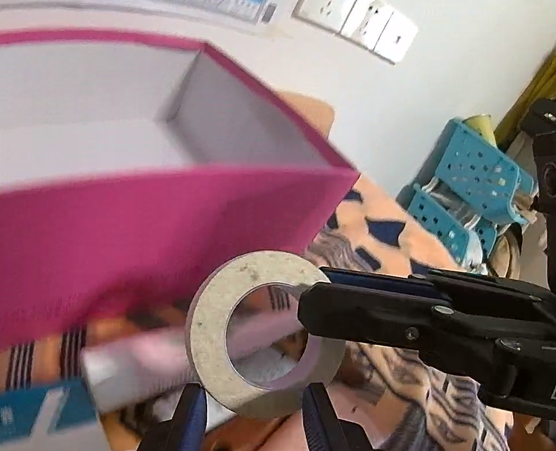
Of the spot at pixel (x=174, y=288) and the spot at pixel (x=470, y=189), the more remote from the camera is the spot at pixel (x=470, y=189).
From where the picture was taken, the spot at pixel (x=429, y=432) is about 0.214 m away.
The depth at the spot at pixel (x=477, y=171) is 0.783 m.
The spot at pixel (x=324, y=317) is at a depth of 0.113 m.
From the viewpoint of this photo, the spot at pixel (x=278, y=72) is 0.472 m away.
